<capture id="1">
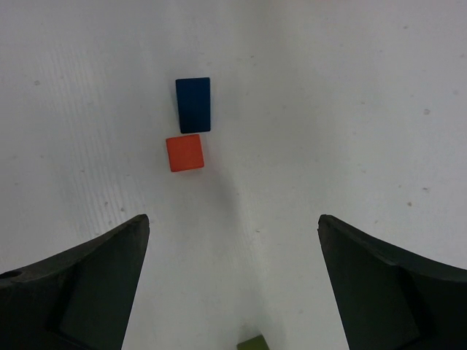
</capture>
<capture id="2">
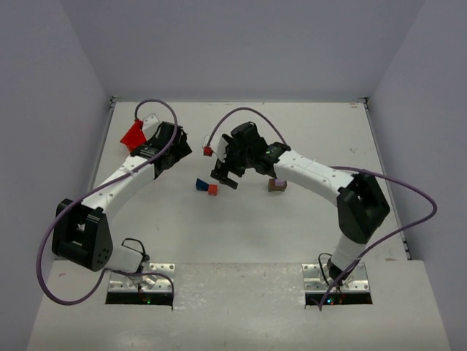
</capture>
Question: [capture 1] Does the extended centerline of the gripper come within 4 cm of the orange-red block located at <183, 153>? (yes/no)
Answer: no

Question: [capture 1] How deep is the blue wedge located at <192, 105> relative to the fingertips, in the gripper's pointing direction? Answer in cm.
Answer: around 13.4 cm

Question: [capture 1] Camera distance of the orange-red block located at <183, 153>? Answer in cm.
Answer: around 24.0 cm

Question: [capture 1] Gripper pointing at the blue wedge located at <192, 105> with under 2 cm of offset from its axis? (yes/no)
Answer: no

